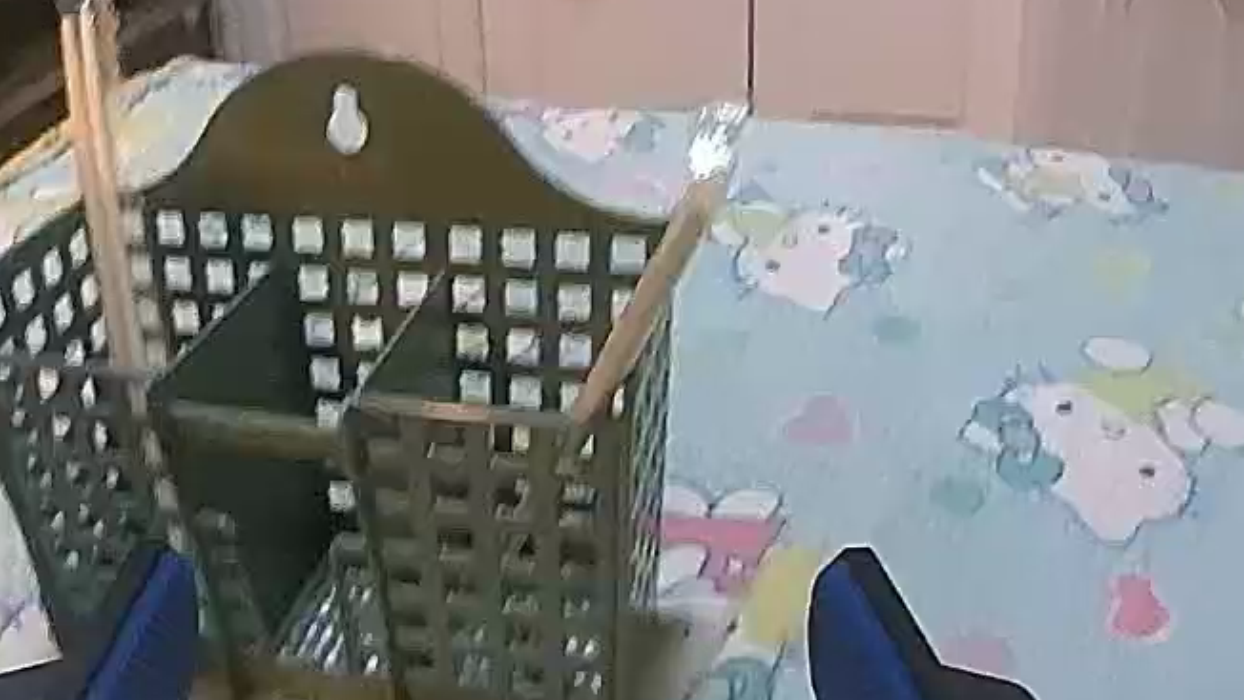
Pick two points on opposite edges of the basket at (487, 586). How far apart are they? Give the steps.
Real size ≈ 17.2 cm
Edges: (284, 695), (367, 58)
Size in the image = √((367 - 284)² + (695 - 58)²) = 642 px
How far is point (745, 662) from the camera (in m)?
0.30
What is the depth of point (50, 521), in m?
0.30
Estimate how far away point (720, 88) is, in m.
1.72
